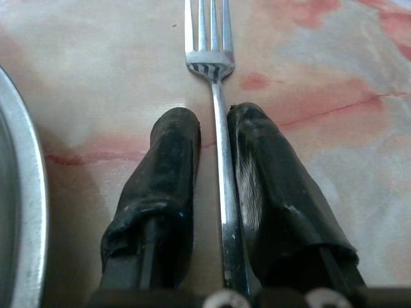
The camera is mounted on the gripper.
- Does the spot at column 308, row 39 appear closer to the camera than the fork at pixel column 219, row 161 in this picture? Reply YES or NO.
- NO
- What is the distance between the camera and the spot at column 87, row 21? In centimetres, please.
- Around 12.8 centimetres
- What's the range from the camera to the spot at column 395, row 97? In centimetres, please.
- Around 12.2 centimetres
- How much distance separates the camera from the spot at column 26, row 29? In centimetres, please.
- Around 12.2 centimetres
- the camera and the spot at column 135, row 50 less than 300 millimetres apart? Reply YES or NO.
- YES
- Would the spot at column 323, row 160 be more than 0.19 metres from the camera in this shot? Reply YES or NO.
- NO
